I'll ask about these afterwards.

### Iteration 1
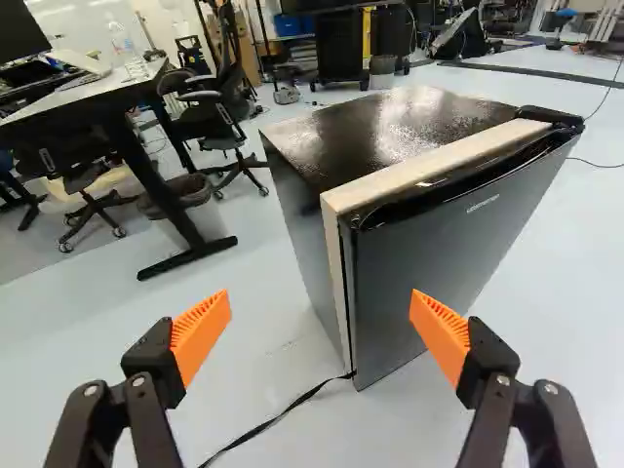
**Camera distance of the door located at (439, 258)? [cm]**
about 41.8 centimetres


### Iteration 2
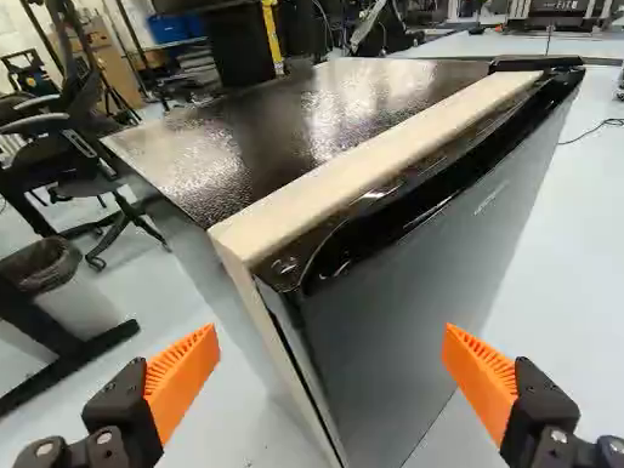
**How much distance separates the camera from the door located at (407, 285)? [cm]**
about 22.5 centimetres

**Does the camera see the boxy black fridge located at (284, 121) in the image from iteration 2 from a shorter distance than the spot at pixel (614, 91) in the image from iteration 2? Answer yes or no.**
yes

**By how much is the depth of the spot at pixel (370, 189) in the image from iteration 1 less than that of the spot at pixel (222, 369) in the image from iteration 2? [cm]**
63.9 centimetres

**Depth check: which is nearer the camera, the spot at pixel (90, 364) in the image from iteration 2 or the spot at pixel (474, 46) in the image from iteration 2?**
the spot at pixel (90, 364) in the image from iteration 2

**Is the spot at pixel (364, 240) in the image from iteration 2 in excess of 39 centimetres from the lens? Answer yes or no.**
no

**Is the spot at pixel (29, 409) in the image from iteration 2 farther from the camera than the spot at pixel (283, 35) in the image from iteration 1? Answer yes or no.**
no

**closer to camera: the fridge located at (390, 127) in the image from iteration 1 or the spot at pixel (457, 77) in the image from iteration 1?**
the fridge located at (390, 127) in the image from iteration 1

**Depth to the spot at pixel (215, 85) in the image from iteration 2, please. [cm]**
about 426.0 centimetres

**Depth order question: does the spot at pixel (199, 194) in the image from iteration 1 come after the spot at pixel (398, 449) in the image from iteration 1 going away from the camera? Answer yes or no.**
yes

